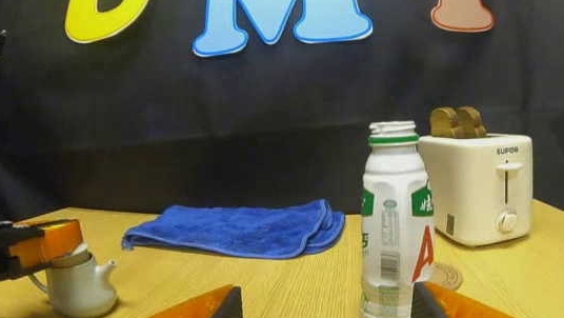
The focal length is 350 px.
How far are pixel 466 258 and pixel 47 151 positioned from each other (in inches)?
36.62

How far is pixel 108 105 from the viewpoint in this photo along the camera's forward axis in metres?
0.693

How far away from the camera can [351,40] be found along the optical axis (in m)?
0.594

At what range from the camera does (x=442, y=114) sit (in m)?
0.484

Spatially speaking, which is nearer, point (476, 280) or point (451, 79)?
point (476, 280)

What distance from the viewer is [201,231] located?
0.515m

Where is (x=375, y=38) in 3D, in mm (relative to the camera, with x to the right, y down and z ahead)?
(174, -262, 590)

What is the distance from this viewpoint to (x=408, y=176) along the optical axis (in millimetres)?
232

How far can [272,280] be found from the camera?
1.277 feet

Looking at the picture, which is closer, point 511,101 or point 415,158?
point 415,158

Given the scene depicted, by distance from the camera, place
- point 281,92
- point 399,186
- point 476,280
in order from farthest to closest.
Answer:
point 281,92, point 476,280, point 399,186

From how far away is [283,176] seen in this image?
655 millimetres

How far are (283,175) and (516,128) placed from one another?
19.53 inches

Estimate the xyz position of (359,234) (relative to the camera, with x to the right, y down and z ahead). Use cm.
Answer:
(12.7, 14.5, 54.3)

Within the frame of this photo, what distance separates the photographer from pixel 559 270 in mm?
279

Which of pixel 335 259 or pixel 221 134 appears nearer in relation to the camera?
pixel 335 259

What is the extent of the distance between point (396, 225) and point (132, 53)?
685 mm

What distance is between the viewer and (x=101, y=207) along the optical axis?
2.473 ft

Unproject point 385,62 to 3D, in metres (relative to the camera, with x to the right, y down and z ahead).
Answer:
(0.194, -0.208, 0.593)

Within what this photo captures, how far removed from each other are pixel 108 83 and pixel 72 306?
1.921 ft

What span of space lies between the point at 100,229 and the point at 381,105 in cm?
62.3

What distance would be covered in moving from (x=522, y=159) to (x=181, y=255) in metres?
0.514

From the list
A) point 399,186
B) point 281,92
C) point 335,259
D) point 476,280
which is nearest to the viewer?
point 399,186
